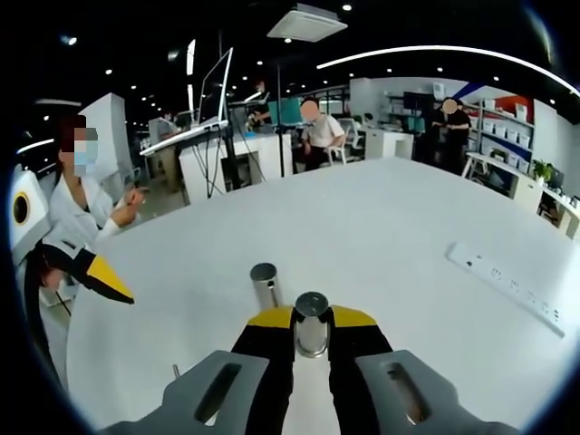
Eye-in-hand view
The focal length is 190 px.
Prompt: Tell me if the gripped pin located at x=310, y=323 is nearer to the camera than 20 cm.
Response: Yes.

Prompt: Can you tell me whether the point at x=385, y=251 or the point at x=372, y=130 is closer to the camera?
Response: The point at x=385, y=251.

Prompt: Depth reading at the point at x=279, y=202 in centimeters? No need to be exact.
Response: 38 cm.

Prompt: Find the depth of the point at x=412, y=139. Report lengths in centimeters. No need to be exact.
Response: 301 cm.

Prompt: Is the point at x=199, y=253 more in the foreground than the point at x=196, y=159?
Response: Yes.

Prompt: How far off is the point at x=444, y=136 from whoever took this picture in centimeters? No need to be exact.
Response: 263 cm.

